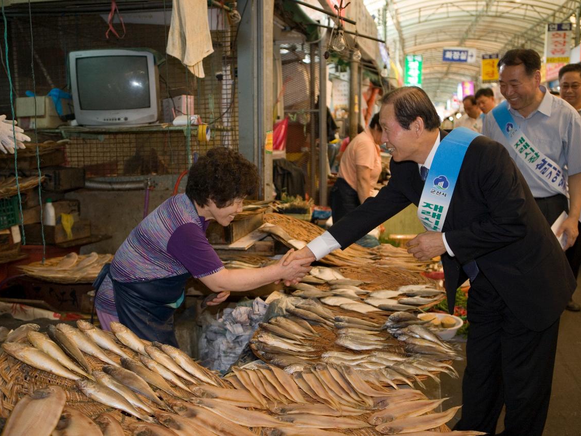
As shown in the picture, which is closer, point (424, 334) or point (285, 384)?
point (285, 384)

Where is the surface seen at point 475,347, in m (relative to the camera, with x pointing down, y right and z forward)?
(0.77, 1.11, 3.00)

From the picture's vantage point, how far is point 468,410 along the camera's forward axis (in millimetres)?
3065

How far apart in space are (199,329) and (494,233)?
9.05ft

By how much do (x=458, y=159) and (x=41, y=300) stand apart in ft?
14.0

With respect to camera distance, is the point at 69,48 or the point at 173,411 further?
the point at 69,48

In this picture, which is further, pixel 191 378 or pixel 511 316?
pixel 511 316

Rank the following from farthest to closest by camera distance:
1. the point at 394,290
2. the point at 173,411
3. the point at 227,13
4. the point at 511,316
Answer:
the point at 227,13 → the point at 394,290 → the point at 511,316 → the point at 173,411

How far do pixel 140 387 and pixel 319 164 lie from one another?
8.79 meters

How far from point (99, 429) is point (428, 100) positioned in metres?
2.09

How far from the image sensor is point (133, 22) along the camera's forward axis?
6.31 m

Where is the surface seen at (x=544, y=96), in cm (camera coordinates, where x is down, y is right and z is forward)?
(-91, 191, 376)

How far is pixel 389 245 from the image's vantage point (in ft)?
19.4

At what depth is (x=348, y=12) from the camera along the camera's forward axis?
27.1 ft

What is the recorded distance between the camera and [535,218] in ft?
8.61

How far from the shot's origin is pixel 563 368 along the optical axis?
485 centimetres

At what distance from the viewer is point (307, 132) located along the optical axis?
1047cm

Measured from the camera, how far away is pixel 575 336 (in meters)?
5.62

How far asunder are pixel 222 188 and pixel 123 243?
30.8 inches

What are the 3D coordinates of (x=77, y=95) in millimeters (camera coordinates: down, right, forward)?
(-1323, -2302, 5471)

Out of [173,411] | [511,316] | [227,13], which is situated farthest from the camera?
[227,13]

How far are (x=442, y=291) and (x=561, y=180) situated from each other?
124 cm

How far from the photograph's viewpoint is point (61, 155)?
233 inches
